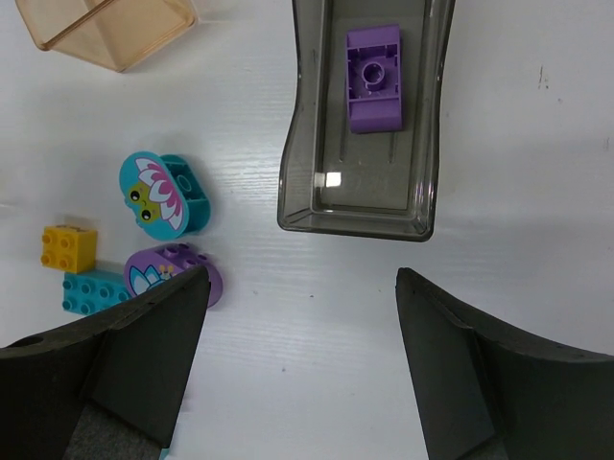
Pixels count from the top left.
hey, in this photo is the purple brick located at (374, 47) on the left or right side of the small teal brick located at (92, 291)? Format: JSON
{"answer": "right"}
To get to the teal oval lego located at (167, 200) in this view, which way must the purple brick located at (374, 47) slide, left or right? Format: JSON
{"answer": "left"}
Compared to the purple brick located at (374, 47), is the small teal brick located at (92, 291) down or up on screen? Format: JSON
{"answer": "down"}
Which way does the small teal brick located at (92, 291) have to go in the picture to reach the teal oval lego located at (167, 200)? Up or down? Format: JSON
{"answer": "up"}
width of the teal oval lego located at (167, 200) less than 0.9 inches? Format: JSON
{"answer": false}
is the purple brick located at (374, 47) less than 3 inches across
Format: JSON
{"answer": true}
